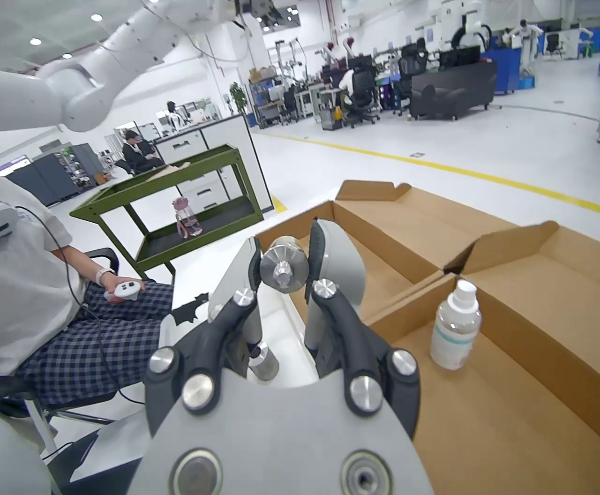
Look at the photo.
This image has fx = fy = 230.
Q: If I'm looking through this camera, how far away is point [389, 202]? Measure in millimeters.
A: Depth: 601 mm.
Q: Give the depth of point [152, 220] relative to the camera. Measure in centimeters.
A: Roughly 278.2 cm from the viewpoint.
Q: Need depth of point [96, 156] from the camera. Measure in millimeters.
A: Close to 4738 mm.
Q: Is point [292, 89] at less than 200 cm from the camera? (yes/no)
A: No
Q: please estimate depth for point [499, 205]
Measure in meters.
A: Around 1.338 m.
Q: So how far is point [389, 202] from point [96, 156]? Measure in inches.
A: Roughly 249.8 in in a straight line.
